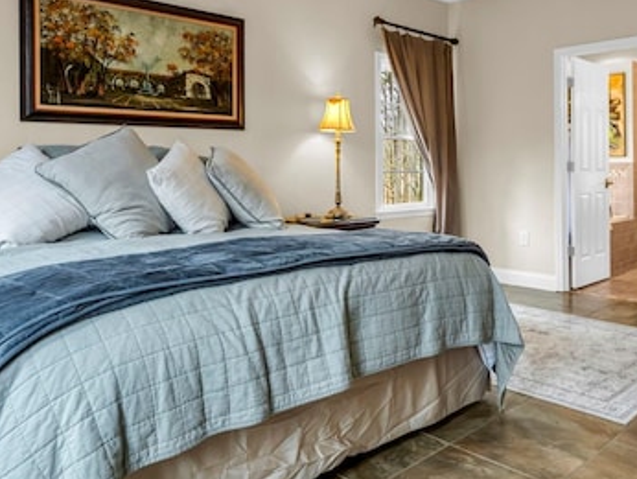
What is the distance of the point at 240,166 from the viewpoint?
3396 millimetres

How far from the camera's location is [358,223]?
13.7ft

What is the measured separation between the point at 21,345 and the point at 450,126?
4509 millimetres

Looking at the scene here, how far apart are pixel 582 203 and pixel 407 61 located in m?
2.01

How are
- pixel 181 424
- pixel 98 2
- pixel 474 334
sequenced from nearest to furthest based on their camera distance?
pixel 181 424 < pixel 474 334 < pixel 98 2

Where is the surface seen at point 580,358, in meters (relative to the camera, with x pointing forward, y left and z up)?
(3.25, -1.48, -0.66)

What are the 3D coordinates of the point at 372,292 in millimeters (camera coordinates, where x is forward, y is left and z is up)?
(2133, -202, -181)

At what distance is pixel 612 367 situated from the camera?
3085mm

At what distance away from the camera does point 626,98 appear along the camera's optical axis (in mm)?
6511

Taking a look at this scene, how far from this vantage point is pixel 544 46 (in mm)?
4805

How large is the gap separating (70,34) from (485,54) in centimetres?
353

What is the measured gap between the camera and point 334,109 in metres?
4.31

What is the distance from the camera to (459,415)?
265cm

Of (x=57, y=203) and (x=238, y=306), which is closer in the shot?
(x=238, y=306)

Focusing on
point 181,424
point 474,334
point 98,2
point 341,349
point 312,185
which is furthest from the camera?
point 312,185

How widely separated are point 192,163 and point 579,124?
11.5ft

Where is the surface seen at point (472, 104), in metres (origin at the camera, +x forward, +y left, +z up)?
(5.41, -1.47, 1.29)

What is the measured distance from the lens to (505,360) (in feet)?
8.54

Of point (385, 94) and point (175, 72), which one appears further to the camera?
point (385, 94)

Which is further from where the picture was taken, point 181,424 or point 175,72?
point 175,72

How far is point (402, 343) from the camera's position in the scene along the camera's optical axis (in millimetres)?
2197

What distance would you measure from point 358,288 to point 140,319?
0.75m

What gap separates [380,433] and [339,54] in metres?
3.18
